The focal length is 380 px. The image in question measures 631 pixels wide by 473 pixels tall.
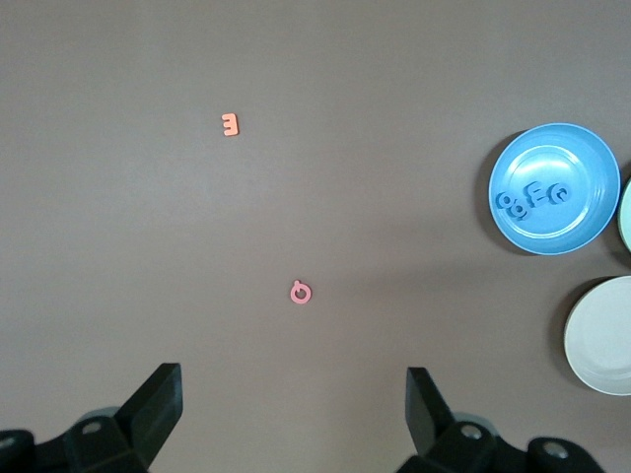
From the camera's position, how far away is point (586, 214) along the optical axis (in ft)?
1.932

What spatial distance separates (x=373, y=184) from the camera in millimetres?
595

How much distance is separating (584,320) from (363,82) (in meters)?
0.519

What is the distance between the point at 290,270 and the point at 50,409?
472 millimetres

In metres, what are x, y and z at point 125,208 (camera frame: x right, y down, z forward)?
(-0.304, -0.051, 0.600)

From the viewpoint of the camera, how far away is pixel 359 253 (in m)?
0.608

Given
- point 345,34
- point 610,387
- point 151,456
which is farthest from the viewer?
point 610,387

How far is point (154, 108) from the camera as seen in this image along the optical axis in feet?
1.909

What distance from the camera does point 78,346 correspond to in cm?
62.6

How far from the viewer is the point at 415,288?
614 millimetres

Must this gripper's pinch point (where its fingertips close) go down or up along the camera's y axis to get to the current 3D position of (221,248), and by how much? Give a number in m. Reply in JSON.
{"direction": "up", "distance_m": 0.049}

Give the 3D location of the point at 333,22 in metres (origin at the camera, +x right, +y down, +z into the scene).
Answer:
(0.023, -0.327, 0.567)

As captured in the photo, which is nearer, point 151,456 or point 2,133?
point 151,456

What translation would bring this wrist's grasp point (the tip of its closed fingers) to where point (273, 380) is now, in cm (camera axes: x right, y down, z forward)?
(-6.4, 17.1, 46.9)

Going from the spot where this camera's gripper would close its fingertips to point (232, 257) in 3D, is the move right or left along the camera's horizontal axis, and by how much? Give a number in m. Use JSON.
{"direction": "left", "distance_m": 0.127}

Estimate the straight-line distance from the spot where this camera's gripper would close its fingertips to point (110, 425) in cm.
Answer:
7.6

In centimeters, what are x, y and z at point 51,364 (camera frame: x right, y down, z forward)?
(-44.4, 20.6, 63.0)

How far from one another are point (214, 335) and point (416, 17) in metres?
0.586

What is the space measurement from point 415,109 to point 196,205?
1.212ft

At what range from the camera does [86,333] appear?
2.046 feet

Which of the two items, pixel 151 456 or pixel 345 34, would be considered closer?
pixel 151 456

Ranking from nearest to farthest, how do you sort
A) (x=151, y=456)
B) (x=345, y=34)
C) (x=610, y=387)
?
1. (x=151, y=456)
2. (x=345, y=34)
3. (x=610, y=387)

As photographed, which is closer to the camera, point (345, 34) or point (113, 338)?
point (345, 34)

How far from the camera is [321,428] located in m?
0.643

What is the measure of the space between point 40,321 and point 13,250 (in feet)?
0.402

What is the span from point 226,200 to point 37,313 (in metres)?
0.365

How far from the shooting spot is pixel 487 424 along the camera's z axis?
642mm
